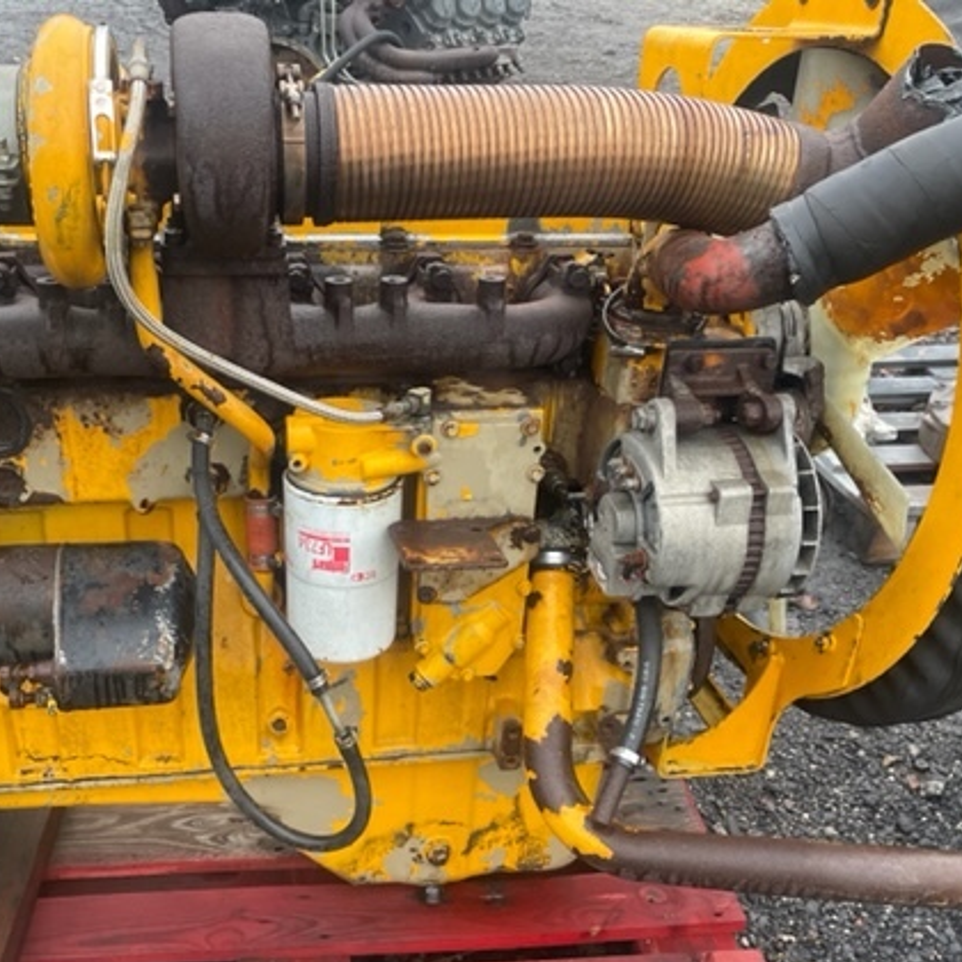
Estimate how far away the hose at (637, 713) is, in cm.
121.8
